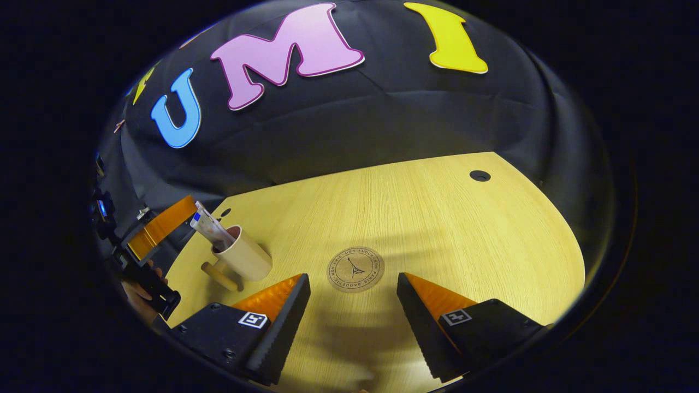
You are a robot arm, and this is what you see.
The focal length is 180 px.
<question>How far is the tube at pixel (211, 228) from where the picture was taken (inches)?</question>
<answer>8.6 inches</answer>
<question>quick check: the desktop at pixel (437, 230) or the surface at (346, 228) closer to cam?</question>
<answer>the desktop at pixel (437, 230)</answer>
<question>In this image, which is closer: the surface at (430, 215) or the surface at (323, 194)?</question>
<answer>the surface at (430, 215)</answer>
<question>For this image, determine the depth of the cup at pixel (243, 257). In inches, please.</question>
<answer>9.5 inches</answer>
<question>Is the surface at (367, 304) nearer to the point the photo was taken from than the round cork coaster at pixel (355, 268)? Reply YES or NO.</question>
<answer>YES</answer>
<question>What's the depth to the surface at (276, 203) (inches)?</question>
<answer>20.4 inches</answer>
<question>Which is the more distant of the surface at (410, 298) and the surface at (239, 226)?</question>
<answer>the surface at (239, 226)</answer>
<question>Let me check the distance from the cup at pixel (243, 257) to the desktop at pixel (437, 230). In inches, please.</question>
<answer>13.1 inches</answer>
